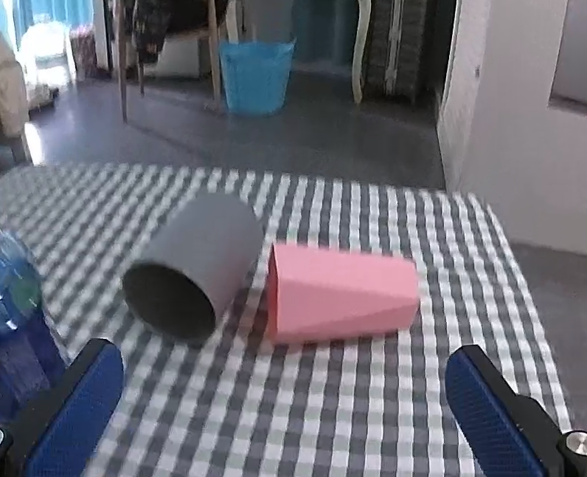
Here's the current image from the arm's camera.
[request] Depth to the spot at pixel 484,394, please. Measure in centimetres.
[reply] 8.7
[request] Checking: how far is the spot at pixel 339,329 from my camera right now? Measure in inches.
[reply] 11.3
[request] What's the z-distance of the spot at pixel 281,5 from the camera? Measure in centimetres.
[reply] 244.1
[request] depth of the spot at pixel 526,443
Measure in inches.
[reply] 2.8
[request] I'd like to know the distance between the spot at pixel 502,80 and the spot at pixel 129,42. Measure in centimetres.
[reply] 154.5
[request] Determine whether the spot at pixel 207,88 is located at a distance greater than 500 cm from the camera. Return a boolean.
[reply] false
